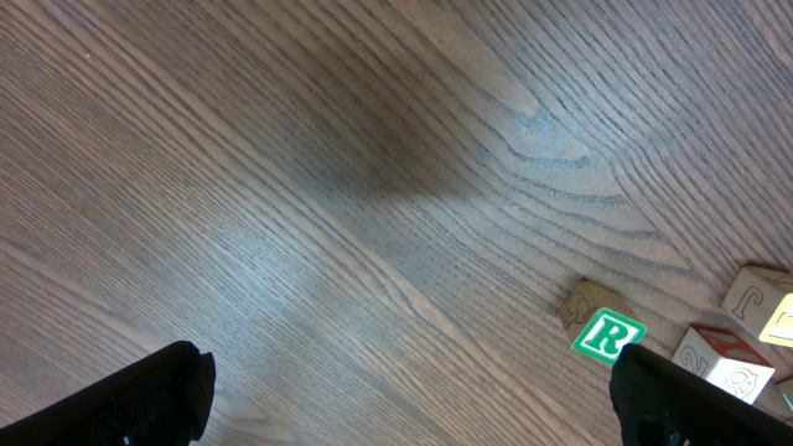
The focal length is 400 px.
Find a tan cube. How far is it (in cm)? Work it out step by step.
Position in the image: (758, 301)
Endpoints: (755, 336), (767, 269)
Size in the image = √((767 - 755)² + (336 - 269)²) = 68 px
Physical size ≈ 3.7 cm
Distance = focal length × physical size / size in the image = 400 × 3.7 / 68 = 21.8 cm
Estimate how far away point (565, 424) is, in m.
0.278
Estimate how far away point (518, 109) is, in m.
0.206
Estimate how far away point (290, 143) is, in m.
0.221
